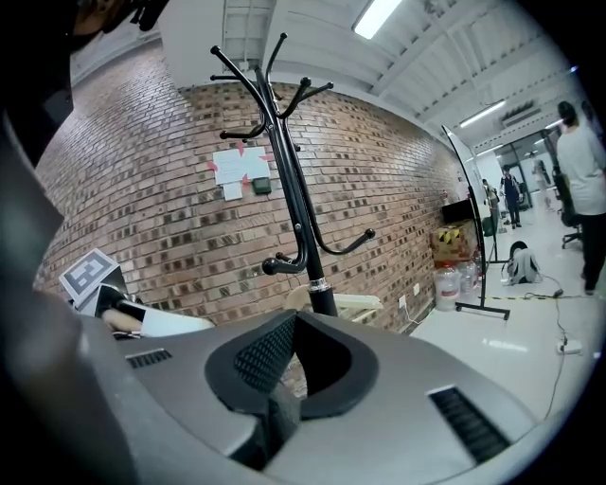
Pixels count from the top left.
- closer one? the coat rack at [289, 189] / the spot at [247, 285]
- The coat rack at [289, 189].
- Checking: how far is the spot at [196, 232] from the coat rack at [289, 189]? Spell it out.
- Fifty-seven centimetres.
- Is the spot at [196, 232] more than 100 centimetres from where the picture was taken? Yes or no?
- No.
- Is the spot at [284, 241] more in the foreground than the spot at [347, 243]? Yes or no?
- Yes.
